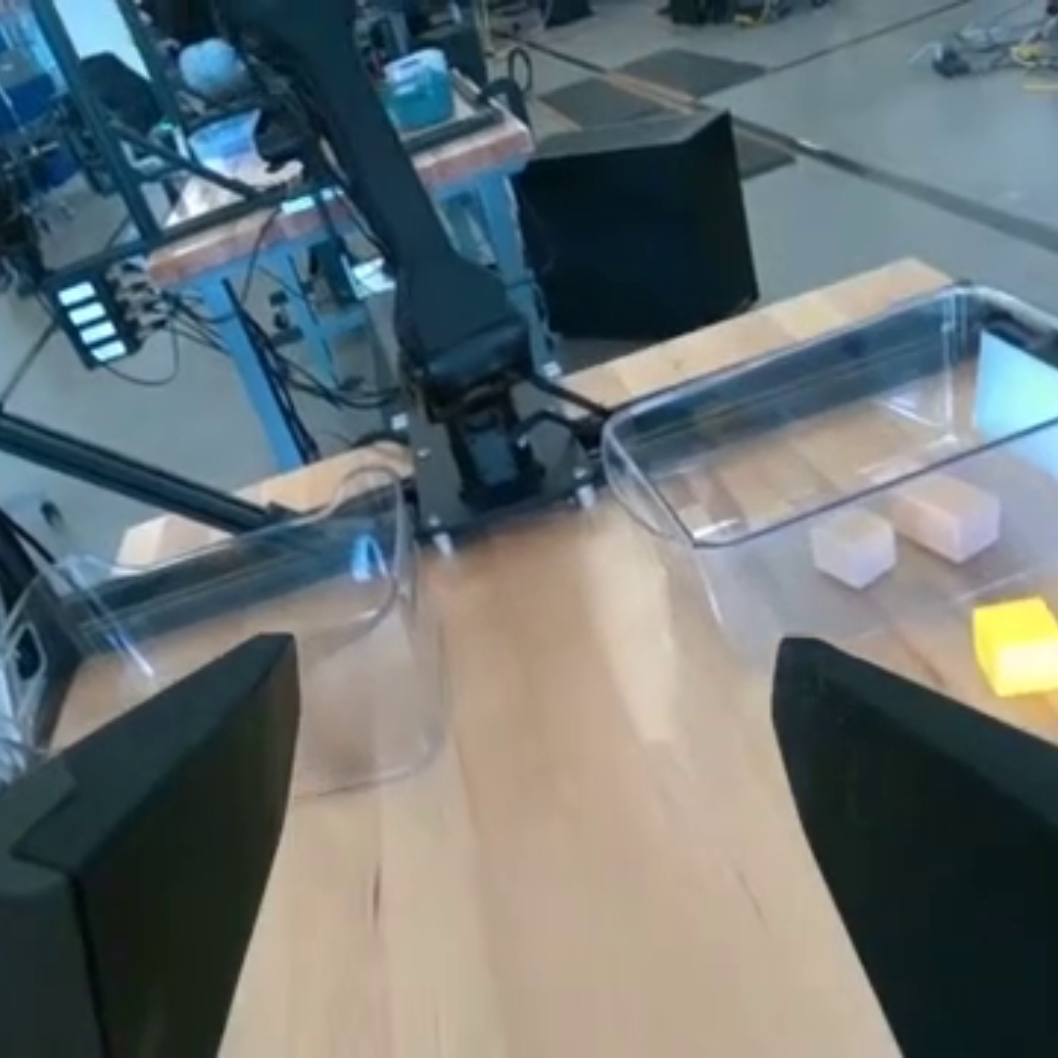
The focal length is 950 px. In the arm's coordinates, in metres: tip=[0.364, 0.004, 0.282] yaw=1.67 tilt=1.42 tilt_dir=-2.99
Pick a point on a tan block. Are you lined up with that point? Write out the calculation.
Tan block: at (853, 539)
Spot straight below the gripper: below the picture
Offset right in the picture ≈ 0.130 m
Offset up in the picture ≈ 0.348 m
Picture right, in the arm's axes = (cos(yaw), sin(yaw)) = (cos(1.67), sin(1.67)) = (-0.099, 0.995)
Picture up, in the arm's axes = (-sin(yaw), cos(yaw)) = (-0.995, -0.099)
Move = offset right × picture right + offset up × picture up = 0.130 × (-0.099, 0.995) + 0.348 × (-0.995, -0.099) = (-0.359, 0.095) m
Goal = tip + move = (0.364, 0.004) + (-0.359, 0.095) = (0.005, 0.099) m
Distance to move = √((-0.359)² + 0.095²) = 0.371 m
Lined up (within 0.02 m)? 0.371 ≥ 0.02, so no
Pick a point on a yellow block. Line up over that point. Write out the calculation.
Yellow block: at (1024, 650)
Spot straight below the gripper: below the picture
Offset right in the picture ≈ 0.170 m
Offset up in the picture ≈ 0.249 m
Picture right, in the arm's axes = (cos(yaw), sin(yaw)) = (cos(1.67), sin(1.67)) = (-0.099, 0.995)
Picture up, in the arm's axes = (-sin(yaw), cos(yaw)) = (-0.995, -0.099)
Move = offset right × picture right + offset up × picture up = 0.170 × (-0.099, 0.995) + 0.249 × (-0.995, -0.099) = (-0.265, 0.144) m
Goal = tip + move = (0.364, 0.004) + (-0.265, 0.144) = (0.099, 0.148) m
Distance to move = √((-0.265)² + 0.144²) = 0.302 m
Already lined up (within 0.02 m)? 0.302 ≥ 0.02, so no
